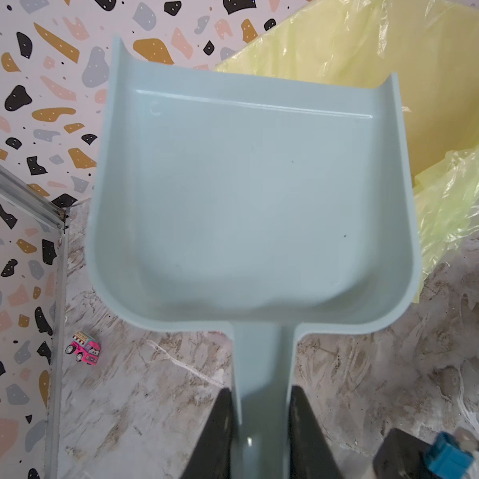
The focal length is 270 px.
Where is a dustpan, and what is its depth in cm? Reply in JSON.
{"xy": [253, 187], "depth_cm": 12.4}
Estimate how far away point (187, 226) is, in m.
0.118
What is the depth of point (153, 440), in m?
0.370
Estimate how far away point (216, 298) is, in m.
0.113
